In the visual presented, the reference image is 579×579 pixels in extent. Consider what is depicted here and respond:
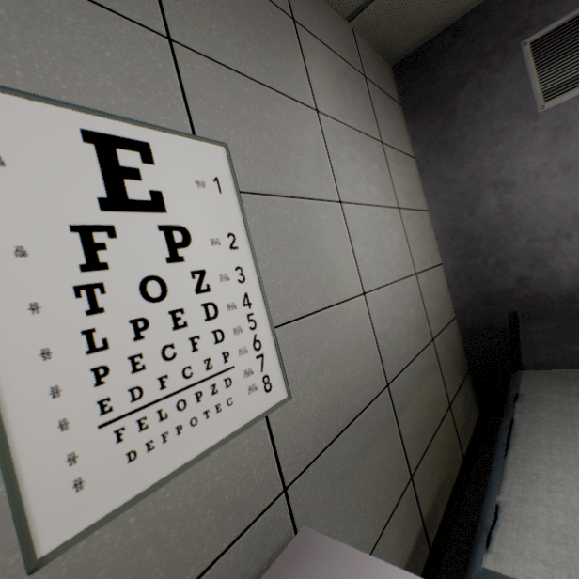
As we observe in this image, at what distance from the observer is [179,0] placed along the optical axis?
101cm

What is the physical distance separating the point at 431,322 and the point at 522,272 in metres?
0.85

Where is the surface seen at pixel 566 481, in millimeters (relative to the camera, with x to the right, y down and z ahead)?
(915, 636, 1002)

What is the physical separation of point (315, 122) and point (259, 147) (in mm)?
518

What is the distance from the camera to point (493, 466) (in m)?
1.17

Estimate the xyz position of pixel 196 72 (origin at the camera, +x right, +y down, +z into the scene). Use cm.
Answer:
(-31, -72, 101)

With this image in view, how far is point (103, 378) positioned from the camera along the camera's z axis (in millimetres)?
635

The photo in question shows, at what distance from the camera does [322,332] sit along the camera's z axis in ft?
4.07

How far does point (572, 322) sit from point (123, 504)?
261 centimetres

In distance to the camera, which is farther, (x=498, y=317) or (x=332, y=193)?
(x=498, y=317)

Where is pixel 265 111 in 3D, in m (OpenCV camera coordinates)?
(-0.10, -0.73, 1.24)

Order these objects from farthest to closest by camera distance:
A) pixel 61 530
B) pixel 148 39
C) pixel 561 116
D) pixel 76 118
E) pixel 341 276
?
1. pixel 561 116
2. pixel 341 276
3. pixel 148 39
4. pixel 76 118
5. pixel 61 530

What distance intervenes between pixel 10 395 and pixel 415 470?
1.76 meters

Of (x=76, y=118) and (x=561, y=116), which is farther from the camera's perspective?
(x=561, y=116)

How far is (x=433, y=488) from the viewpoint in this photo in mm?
1719

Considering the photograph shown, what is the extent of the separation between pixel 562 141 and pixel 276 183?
7.24 feet

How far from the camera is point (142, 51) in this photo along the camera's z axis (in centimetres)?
87

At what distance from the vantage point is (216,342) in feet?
2.80

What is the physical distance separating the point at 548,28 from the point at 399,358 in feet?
8.01

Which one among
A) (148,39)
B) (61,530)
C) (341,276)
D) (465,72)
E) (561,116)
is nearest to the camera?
(61,530)

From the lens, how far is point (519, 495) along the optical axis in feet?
3.26

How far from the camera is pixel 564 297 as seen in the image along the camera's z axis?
2214 mm

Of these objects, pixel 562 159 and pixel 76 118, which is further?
pixel 562 159
